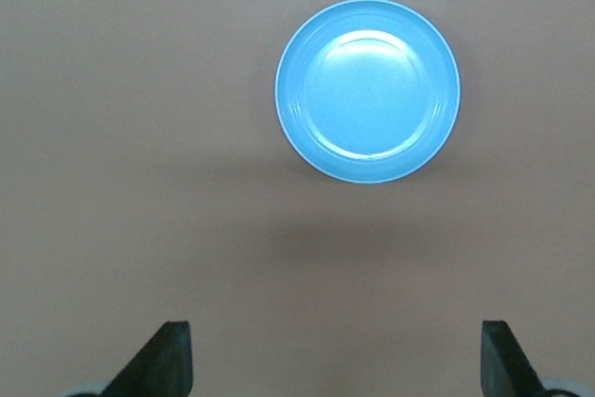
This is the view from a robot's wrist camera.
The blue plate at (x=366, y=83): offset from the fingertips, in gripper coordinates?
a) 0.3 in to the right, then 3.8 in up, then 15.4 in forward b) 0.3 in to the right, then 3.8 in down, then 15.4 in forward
a
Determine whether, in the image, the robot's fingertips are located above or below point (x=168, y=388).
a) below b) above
b
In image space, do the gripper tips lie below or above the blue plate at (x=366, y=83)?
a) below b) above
a
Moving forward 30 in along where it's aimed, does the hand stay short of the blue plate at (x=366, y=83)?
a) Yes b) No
b
